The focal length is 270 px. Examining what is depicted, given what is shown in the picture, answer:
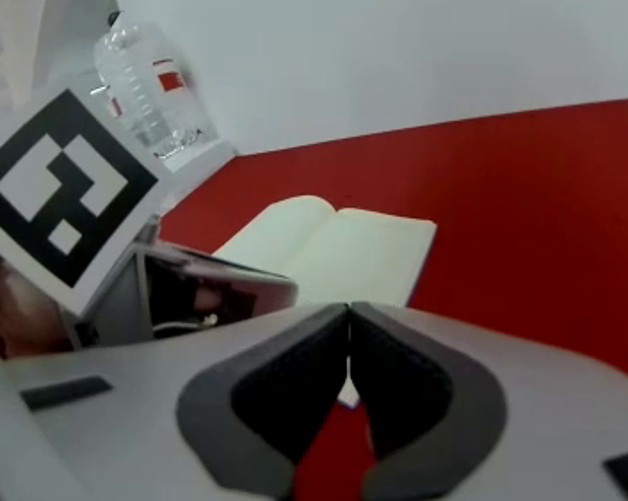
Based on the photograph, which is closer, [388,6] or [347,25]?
[388,6]

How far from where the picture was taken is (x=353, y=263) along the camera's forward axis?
1.019 feet

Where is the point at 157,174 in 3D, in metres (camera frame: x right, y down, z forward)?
(-0.068, -0.029, 0.105)

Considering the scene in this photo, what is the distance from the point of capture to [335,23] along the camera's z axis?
1.480 ft

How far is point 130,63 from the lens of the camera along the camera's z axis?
2.012ft

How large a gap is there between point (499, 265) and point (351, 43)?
54.1cm

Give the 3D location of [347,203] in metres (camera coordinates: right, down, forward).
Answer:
(0.053, -0.072, 0.415)

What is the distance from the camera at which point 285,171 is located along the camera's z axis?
24.55 inches

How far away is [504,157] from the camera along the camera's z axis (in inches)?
13.05

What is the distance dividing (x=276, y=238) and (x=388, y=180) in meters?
0.20

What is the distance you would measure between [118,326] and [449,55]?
2.016 feet

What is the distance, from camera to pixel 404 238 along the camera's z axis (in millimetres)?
306

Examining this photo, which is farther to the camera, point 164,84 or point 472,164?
point 164,84

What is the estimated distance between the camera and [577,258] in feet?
0.61

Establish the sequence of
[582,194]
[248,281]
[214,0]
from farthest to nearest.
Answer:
[214,0], [582,194], [248,281]

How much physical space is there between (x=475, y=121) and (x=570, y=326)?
1.490 feet

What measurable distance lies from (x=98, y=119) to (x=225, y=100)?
0.83 metres

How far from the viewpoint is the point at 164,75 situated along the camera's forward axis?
670 mm

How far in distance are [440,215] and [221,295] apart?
10.61 inches

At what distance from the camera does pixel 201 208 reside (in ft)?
2.12

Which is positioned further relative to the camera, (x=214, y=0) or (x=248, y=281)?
(x=214, y=0)

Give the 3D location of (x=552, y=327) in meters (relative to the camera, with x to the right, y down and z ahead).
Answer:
(0.179, 0.073, 0.169)

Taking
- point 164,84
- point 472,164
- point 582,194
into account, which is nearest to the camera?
point 582,194
